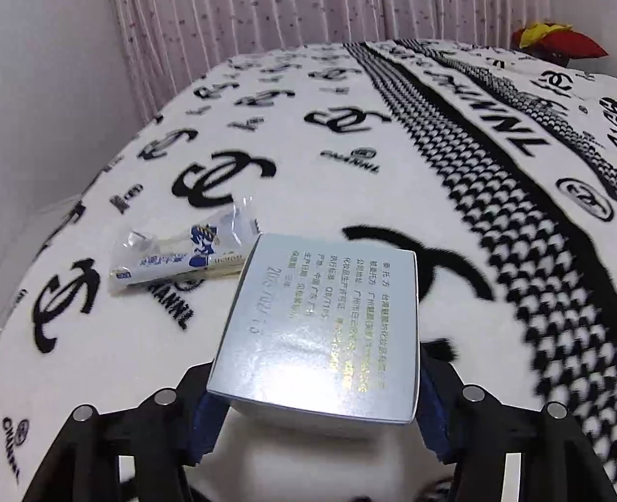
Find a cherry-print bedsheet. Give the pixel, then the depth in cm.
I don't see a cherry-print bedsheet.

When you look at this picture and think about how far things are from the camera, which would you say is nearer, the spot at pixel <154, 423> or the spot at pixel <109, 206>?
The spot at pixel <154, 423>.

Point to the white blanket, then give the depth in cm.
<367, 176>, 26 cm

